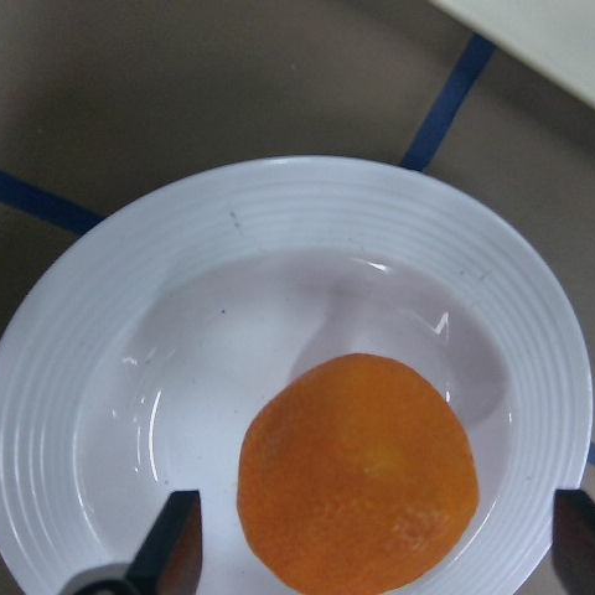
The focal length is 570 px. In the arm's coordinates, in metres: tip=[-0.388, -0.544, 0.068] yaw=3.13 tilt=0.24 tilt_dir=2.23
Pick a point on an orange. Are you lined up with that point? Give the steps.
Orange: pixel (357, 482)
Where the gripper would land: (368, 496)
Offset right in the picture: about -0.002 m
Offset up in the picture: about 0.003 m
Picture right, in the arm's axes = (cos(yaw), sin(yaw)) = (cos(3.13), sin(3.13)) = (-1.000, 0.012)
Picture up, in the arm's axes = (-sin(yaw), cos(yaw)) = (-0.012, -1.000)
Move = offset right * picture right + offset up * picture up = -0.002 * (-1.000, 0.012) + 0.003 * (-0.012, -1.000) = (0.002, -0.003) m
New position = tip + move = (-0.388, -0.544) + (0.002, -0.003) = (-0.386, -0.547) m
Distance to move = sqrt(0.002^2 + (-0.003)^2) = 0.004 m
Lined up (within 0.02 m)? 0.004 < 0.02, so yes
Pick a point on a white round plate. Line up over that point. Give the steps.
White round plate: pixel (253, 272)
Where the gripper would land: (368, 496)
Offset right in the picture: about -0.028 m
Offset up in the picture: about 0.056 m
Picture right, in the arm's axes = (cos(yaw), sin(yaw)) = (cos(3.13), sin(3.13)) = (-1.000, 0.012)
Picture up, in the arm's axes = (-sin(yaw), cos(yaw)) = (-0.012, -1.000)
Move = offset right * picture right + offset up * picture up = -0.028 * (-1.000, 0.012) + 0.056 * (-0.012, -1.000) = (0.027, -0.056) m
New position = tip + move = (-0.388, -0.544) + (0.027, -0.056) = (-0.361, -0.600) m
Distance to move = sqrt(0.027^2 + (-0.056)^2) = 0.062 m
Lined up to begin with (within 0.02 m)? 0.062 >= 0.02, so no
